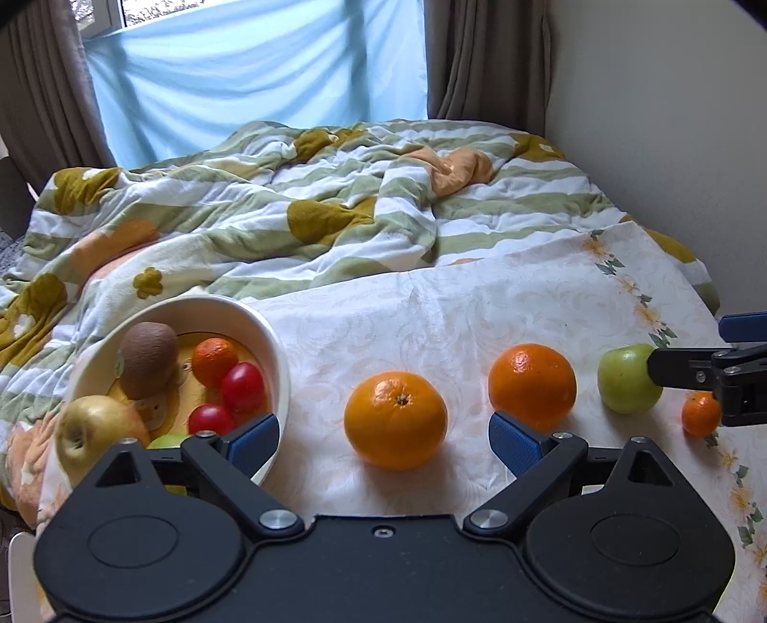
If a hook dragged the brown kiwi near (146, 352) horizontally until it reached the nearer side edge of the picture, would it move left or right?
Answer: Left
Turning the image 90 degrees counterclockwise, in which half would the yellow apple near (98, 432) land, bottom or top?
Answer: Bottom
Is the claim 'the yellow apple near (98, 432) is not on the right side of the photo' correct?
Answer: Yes
